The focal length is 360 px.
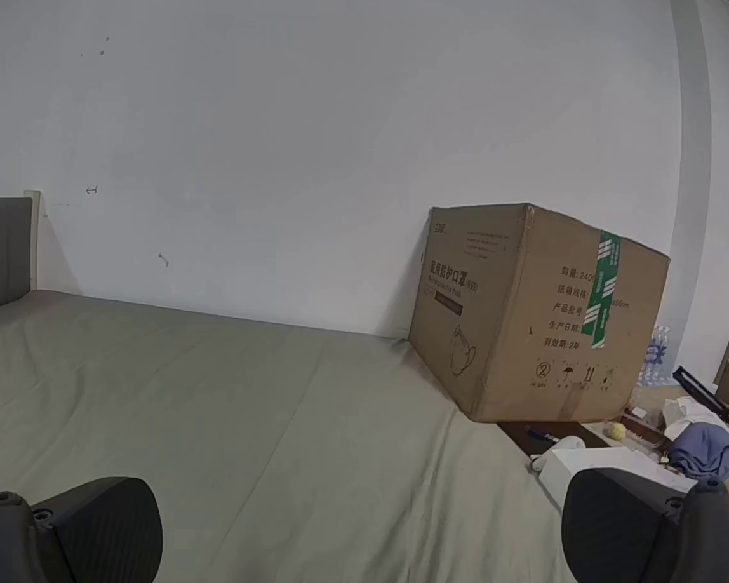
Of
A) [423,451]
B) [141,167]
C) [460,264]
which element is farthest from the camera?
[141,167]

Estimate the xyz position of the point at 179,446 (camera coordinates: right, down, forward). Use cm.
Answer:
(-28.7, 23.9, 47.8)

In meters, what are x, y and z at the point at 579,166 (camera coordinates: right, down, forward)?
(0.943, -0.554, 1.354)

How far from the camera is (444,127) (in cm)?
123.3

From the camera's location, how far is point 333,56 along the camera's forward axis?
1118mm

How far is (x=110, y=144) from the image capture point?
103.8 centimetres

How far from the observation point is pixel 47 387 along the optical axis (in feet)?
1.635

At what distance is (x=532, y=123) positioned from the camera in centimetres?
128.3

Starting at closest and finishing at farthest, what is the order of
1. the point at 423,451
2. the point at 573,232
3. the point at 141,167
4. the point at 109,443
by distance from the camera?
the point at 109,443, the point at 423,451, the point at 573,232, the point at 141,167

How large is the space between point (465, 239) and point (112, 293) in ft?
4.074

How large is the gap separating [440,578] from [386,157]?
3.952ft

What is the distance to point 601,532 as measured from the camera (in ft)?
0.201

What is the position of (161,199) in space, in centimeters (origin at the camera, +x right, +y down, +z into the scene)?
(-71.0, -33.1, 111.7)

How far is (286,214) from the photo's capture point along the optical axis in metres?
1.207

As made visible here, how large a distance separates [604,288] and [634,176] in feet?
3.820

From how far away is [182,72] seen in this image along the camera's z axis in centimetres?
103.7

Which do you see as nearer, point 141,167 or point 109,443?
point 109,443

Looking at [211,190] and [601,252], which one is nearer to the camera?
[601,252]

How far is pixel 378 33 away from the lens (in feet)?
3.684

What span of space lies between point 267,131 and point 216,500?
3.672 ft

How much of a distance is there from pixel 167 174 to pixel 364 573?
127.1cm

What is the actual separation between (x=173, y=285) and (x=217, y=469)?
2.997 feet

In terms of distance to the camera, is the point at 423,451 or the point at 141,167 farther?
the point at 141,167
